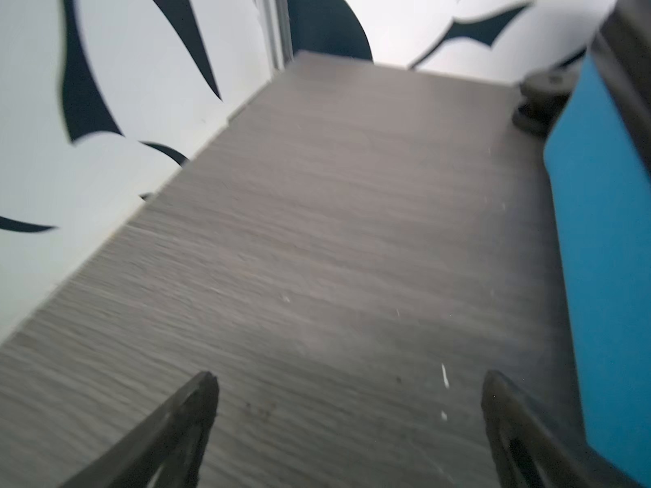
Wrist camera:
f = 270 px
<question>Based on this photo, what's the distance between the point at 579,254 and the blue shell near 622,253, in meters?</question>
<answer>I get 0.034 m.</answer>
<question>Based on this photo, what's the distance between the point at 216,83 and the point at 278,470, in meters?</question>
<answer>I get 0.385 m.</answer>
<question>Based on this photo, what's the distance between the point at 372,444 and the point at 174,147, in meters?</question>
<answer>I get 0.329 m.</answer>
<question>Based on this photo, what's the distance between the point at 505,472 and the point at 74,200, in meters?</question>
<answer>I get 0.325 m.</answer>
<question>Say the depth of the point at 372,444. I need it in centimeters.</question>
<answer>The camera is 13.4 cm from the point at 372,444.</answer>
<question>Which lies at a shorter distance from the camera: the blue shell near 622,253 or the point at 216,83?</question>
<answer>It's the blue shell near 622,253.</answer>
